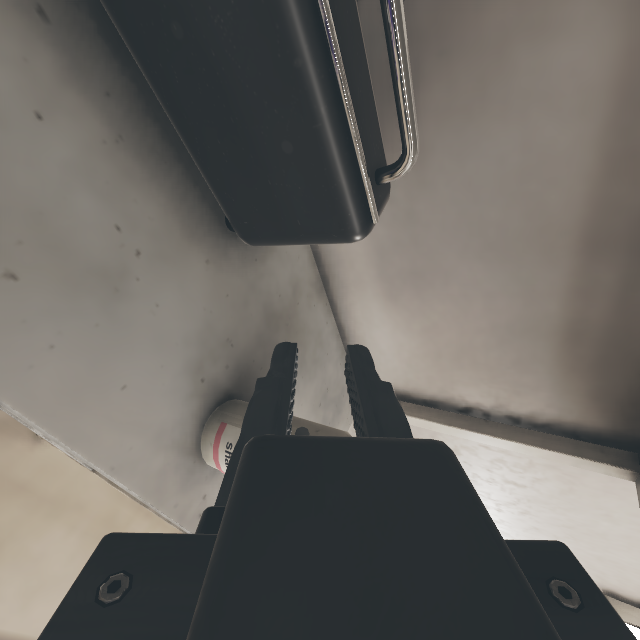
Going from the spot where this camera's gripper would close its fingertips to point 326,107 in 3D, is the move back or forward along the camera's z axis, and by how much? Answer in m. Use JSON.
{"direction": "forward", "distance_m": 0.028}

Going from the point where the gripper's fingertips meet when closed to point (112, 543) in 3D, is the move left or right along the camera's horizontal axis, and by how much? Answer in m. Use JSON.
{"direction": "left", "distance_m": 0.035}

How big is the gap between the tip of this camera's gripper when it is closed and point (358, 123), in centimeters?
16.3

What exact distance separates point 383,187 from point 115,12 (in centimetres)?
20.7

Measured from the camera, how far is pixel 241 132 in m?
0.226

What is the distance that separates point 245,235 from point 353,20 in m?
0.175

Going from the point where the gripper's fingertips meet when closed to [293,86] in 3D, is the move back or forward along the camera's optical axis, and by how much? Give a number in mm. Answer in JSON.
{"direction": "forward", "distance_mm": 22}

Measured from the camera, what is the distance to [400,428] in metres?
0.101

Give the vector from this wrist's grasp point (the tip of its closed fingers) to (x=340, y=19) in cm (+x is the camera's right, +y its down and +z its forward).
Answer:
(1.1, -19.4, 2.1)

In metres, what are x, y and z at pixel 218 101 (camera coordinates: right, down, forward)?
(-0.068, -0.145, 0.216)

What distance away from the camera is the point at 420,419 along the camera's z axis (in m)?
0.581

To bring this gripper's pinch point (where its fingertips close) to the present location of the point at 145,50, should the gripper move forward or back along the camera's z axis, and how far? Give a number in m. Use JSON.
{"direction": "forward", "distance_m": 0.043}

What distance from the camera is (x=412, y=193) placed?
14.24 inches

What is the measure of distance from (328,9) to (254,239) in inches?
6.93

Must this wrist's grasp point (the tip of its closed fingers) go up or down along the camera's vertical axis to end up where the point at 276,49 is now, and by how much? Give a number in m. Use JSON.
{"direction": "up", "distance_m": 0.169}

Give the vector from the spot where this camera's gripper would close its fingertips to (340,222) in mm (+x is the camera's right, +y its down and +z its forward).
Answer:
(15, -95, 82)

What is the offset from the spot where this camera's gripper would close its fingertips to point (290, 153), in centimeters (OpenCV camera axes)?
(-2.1, -13.4, 5.5)

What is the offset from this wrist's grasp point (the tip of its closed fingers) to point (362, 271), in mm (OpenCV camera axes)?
(61, -90, 300)

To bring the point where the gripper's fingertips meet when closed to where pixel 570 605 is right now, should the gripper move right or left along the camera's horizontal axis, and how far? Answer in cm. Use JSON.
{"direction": "right", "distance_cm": 3.6}

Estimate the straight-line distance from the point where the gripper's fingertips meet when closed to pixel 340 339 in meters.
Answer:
0.403
